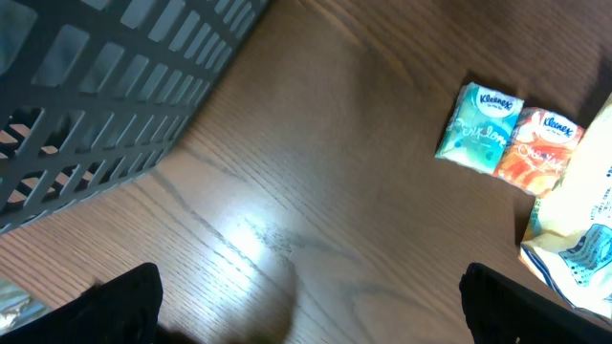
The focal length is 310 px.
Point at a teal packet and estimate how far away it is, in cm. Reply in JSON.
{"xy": [488, 110], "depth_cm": 28.1}
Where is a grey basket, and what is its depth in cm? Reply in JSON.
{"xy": [113, 63], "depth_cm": 15.2}
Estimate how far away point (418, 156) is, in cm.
31.9
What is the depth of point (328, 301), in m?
0.342
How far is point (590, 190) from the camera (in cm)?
27.9
